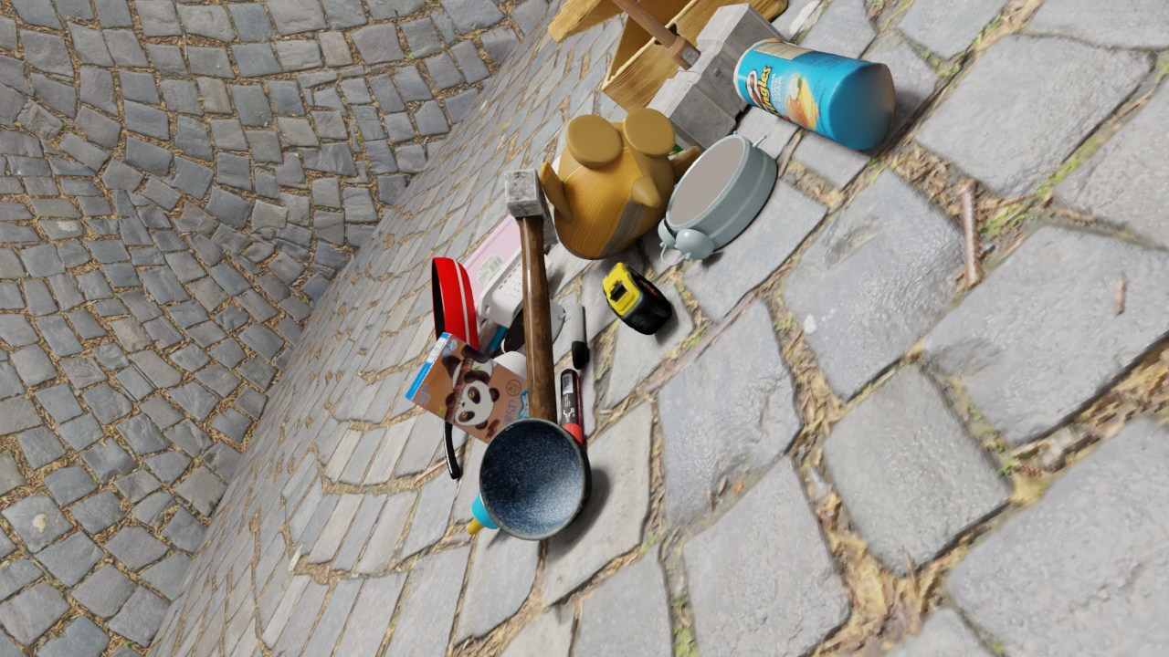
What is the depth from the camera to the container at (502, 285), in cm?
119.3
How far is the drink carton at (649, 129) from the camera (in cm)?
112.0
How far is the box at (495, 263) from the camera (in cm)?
138.3
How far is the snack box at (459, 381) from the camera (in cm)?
96.3
